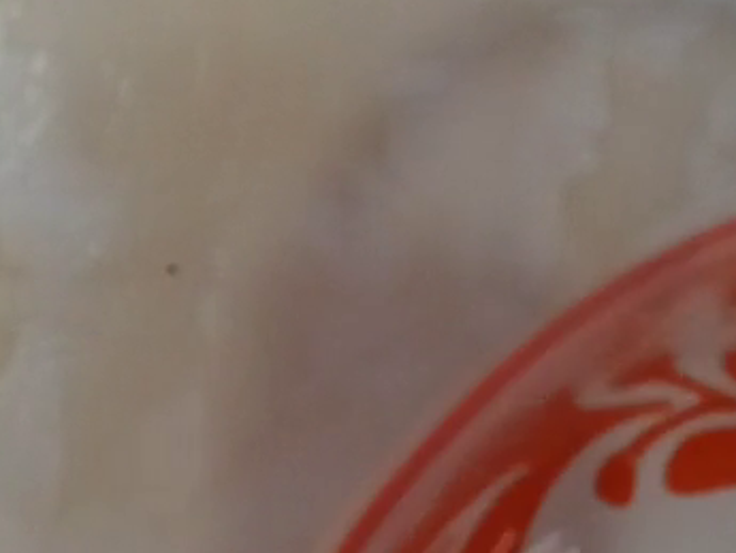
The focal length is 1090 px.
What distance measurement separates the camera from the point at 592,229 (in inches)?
5.19

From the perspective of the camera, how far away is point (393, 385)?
0.128 meters

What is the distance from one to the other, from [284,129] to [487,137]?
0.95 inches

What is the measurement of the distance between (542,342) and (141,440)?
0.049m

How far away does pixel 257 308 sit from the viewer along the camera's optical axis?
124 mm

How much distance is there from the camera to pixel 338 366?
12.6 centimetres

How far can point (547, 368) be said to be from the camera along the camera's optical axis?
12.8 centimetres

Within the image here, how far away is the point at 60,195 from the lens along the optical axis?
11.8 centimetres

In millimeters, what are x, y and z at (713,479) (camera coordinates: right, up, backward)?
(41, -24, -126)

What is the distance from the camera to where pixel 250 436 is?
0.125 meters

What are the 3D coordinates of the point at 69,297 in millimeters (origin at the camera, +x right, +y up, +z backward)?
(-33, -2, -119)

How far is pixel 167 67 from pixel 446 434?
2.10 inches

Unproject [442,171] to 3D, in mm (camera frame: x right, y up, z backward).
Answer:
(9, 12, -127)

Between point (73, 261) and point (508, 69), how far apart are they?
0.055 m

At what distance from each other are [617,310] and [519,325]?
12 mm

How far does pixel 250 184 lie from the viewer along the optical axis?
123 millimetres

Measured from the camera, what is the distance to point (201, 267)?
0.122 metres
